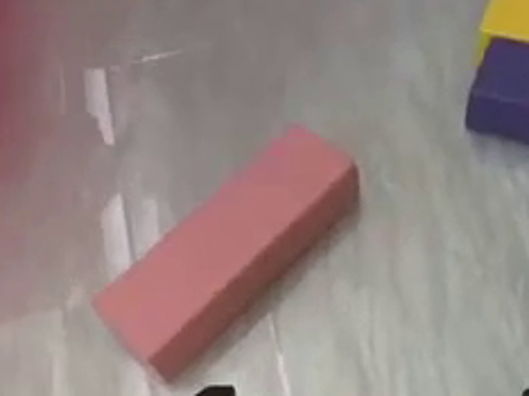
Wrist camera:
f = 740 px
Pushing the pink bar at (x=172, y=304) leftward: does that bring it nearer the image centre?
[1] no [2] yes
1
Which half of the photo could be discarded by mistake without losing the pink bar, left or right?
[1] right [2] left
1
